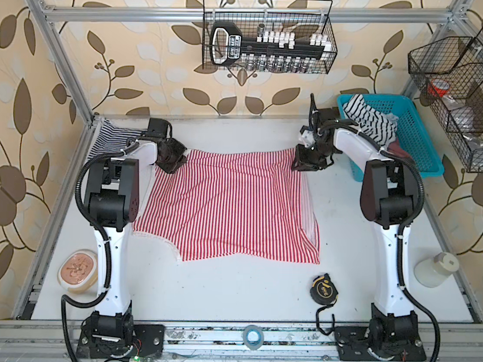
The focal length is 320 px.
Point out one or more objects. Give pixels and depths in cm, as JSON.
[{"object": "small tape roll on rail", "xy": [253, 332], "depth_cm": 76.8}, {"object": "red cap plastic bottle", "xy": [457, 106], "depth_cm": 70.7}, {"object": "aluminium front rail", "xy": [454, 342], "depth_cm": 76.7}]
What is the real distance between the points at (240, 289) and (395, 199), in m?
0.446
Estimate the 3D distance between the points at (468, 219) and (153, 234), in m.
0.890
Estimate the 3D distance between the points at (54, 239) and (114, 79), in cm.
56.1
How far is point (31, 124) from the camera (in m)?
0.911
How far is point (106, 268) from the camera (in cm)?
62.8
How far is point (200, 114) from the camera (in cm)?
125.7
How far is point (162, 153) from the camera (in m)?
0.865
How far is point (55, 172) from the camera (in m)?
1.016
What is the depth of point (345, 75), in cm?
112.1
